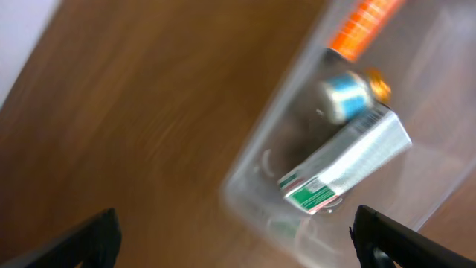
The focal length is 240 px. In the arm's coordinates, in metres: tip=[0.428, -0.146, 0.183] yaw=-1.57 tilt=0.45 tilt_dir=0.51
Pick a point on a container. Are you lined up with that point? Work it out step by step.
Container: pixel (420, 51)
Where the gripper would land: (275, 154)
Offset right in the picture ≈ 0.143 m
Offset up in the picture ≈ 0.111 m
Picture right, in the arm's axes = (cos(yaw), sin(yaw)) = (cos(-1.57), sin(-1.57)) = (0.001, -1.000)
Picture up, in the arm's axes = (-sin(yaw), cos(yaw)) = (1.000, 0.001)
Move = offset right * picture right + offset up * picture up = 0.143 * (0.001, -1.000) + 0.111 * (1.000, 0.001) = (0.111, -0.143) m
Target = tip + move = (0.428, -0.146) + (0.111, -0.143) = (0.539, -0.289) m
Length of the move = sqrt(0.111^2 + (-0.143)^2) = 0.181 m
Lined up (within 0.02 m)? 0.181 >= 0.02, so no
